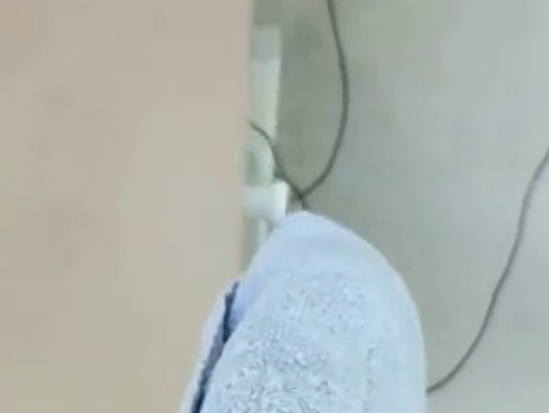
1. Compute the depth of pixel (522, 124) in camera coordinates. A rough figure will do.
~1.3 m
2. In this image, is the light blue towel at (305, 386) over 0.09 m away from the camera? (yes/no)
Yes
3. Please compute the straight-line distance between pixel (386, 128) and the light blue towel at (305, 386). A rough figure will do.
~1.2 m
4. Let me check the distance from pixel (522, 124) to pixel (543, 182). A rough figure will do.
~0.1 m
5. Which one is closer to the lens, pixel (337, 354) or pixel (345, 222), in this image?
Pixel (337, 354)
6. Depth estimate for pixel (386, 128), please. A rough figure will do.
~1.3 m
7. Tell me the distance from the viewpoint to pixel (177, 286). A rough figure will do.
~0.4 m
